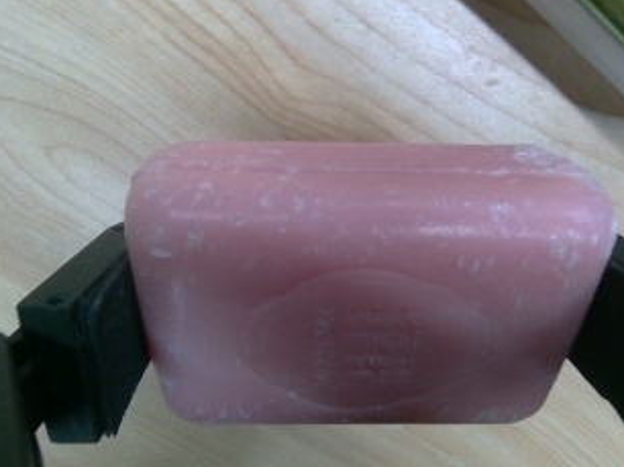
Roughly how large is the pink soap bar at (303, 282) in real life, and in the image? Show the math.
Real size ~ 6.9 cm
Endpoints: (137, 282), (596, 282)
Apparent size = 596 - 137 = 459 px
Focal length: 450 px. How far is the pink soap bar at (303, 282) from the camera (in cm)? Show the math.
Distance from the camera = focal length * real size / apparent size = 450 * 6.9 / 459 = 6.8 cm
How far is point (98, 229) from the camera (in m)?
0.14
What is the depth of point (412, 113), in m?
0.13
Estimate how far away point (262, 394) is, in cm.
7.6
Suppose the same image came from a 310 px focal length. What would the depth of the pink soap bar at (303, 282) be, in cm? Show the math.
Distance from the camera = focal length * real size / apparent size = 310 * 6.9 / 459 = 4.7 cm
